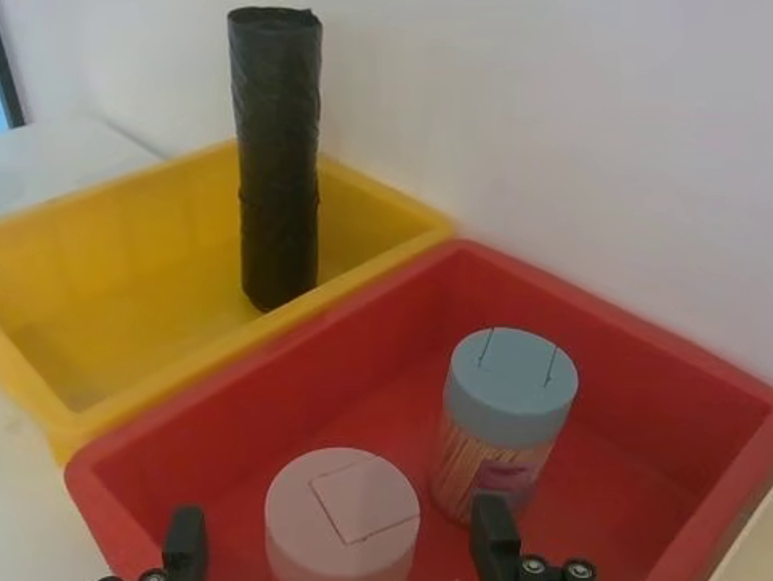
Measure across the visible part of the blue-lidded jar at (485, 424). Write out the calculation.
Real size ≈ 4.4 cm
Edges: (443, 416), (556, 439)
Size in pixels = √((556 − 443)² + (439 − 416)²) = 115 px
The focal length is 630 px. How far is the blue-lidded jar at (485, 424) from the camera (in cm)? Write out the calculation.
Distance from the camera = focal length × real size ÷ size in pixels = 630 × 4.4 ÷ 115 = 24.1 cm
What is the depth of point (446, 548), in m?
0.280
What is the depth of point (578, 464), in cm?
31.1
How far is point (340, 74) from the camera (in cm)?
37.1
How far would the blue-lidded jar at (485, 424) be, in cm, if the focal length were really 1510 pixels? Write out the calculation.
Distance from the camera = focal length × real size ÷ size in pixels = 1510 × 4.4 ÷ 115 = 57.8 cm
